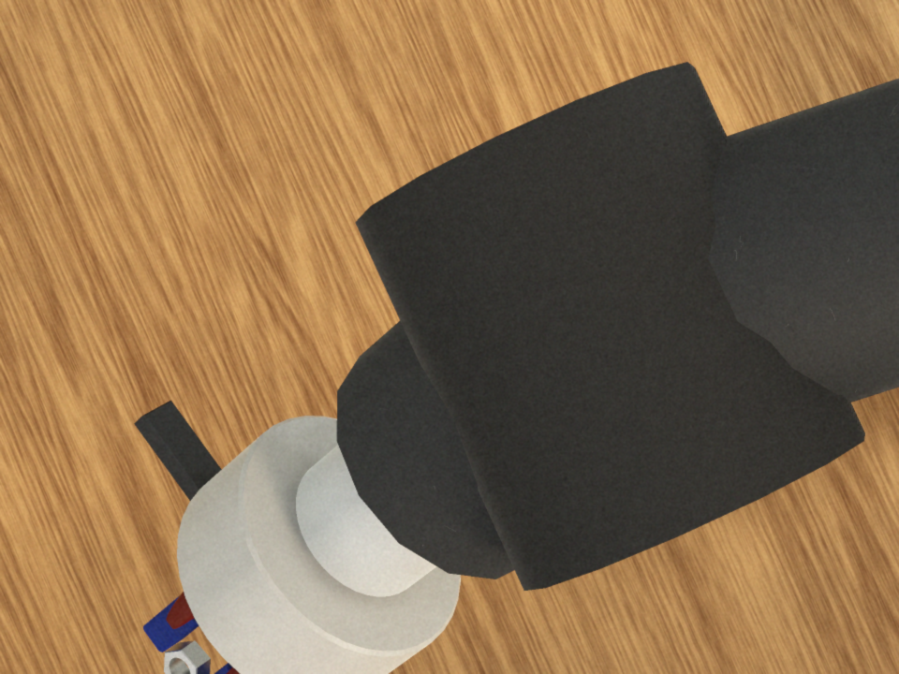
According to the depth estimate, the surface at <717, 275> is 536 millimetres from the camera.
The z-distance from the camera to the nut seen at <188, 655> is 699 millimetres.
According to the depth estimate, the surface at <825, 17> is 1057 millimetres from the camera.
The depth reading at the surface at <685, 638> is 1045 millimetres.
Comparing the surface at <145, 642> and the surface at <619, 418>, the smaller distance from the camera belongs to the surface at <619, 418>.
